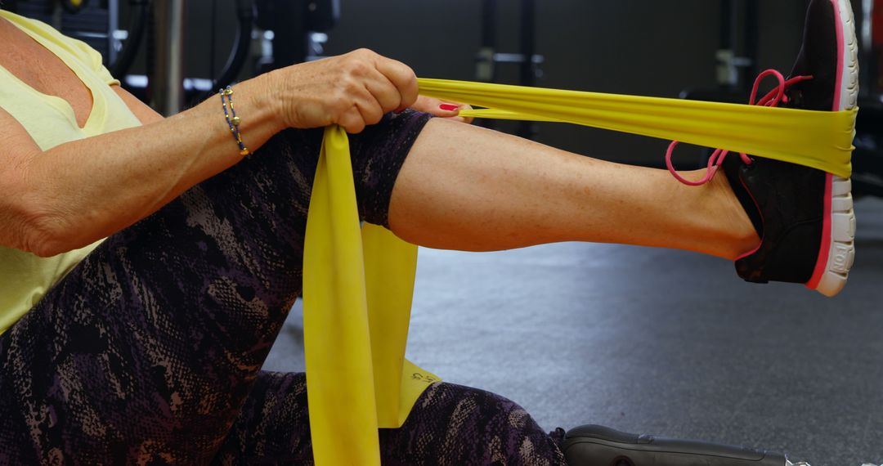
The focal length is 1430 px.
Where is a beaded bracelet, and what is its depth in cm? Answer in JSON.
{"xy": [232, 118], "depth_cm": 122.1}
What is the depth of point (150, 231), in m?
1.27
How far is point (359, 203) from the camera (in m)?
1.26
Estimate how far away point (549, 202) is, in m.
1.23
